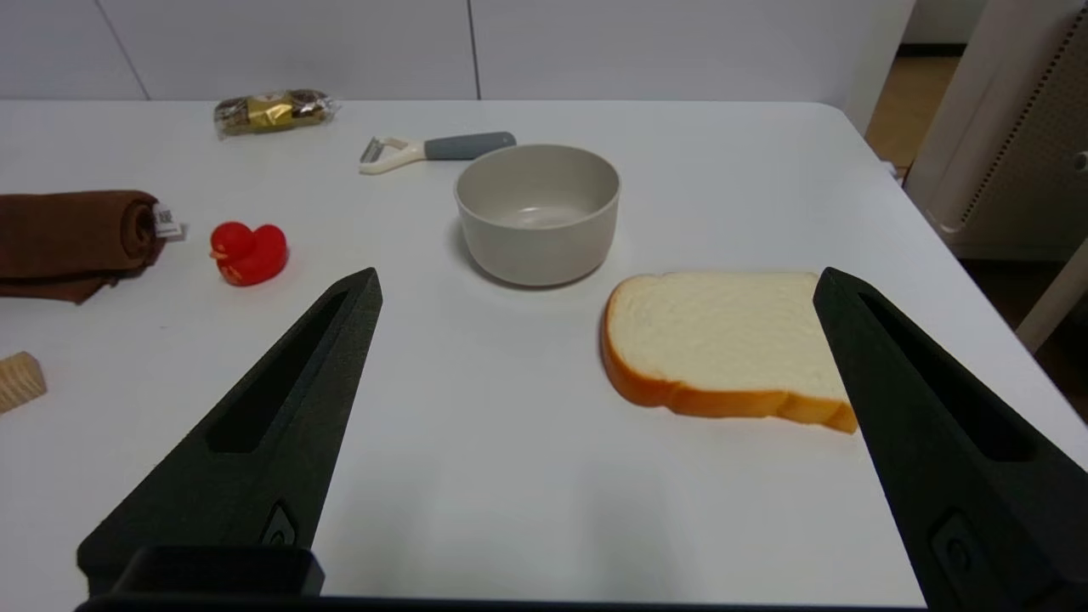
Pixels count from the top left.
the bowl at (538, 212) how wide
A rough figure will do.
Best guess: 10 cm.
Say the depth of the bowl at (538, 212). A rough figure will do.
I'd estimate 44 cm.
